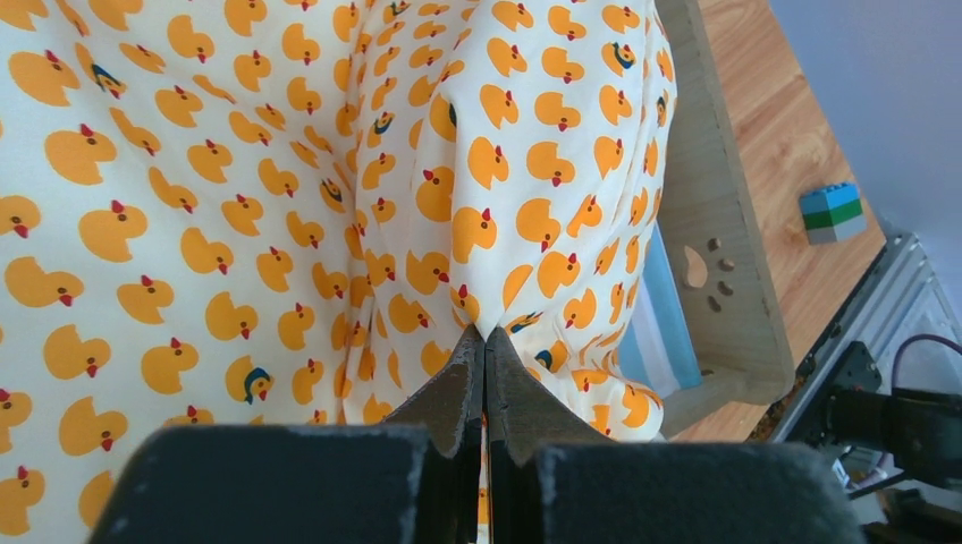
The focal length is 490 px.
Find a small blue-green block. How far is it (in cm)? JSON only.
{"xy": [829, 197], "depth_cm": 56.0}
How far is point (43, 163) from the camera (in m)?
0.13
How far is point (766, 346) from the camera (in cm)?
33.6
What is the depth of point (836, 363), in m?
0.59
